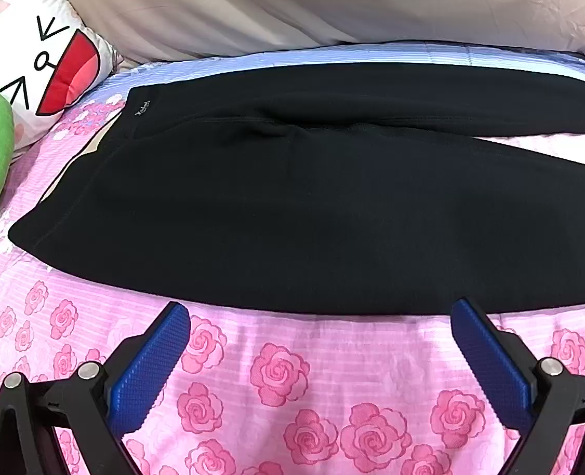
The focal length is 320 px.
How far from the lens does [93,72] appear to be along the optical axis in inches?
19.57

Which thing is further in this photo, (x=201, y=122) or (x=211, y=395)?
(x=201, y=122)

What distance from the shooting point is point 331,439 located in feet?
0.481

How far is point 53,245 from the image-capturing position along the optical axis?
0.839ft

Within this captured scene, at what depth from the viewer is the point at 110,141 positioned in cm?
35.6

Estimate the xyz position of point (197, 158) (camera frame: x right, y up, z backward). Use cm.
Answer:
(-9.3, 7.5, -29.3)

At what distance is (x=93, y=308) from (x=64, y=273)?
0.207ft

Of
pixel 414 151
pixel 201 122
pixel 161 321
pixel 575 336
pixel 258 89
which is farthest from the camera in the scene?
pixel 258 89

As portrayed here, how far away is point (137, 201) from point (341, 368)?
0.225 m

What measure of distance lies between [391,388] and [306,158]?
20.0 centimetres

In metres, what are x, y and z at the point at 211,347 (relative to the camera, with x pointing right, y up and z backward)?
(-0.052, -0.070, -0.190)

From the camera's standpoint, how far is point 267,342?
188 millimetres

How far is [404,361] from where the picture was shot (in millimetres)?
168

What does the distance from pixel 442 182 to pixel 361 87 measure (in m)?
0.165

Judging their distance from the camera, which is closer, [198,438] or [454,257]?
[198,438]

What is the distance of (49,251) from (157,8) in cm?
42.8

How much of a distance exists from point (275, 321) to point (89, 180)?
27.0cm

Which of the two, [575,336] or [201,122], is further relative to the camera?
[201,122]

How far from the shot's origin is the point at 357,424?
5.90 inches

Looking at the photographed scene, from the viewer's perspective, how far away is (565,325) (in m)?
0.152

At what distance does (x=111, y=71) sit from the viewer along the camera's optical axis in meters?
0.552

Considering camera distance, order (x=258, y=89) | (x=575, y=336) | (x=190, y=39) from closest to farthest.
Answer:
(x=575, y=336)
(x=258, y=89)
(x=190, y=39)

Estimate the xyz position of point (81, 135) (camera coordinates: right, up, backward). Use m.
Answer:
(-0.351, 0.157, -0.422)
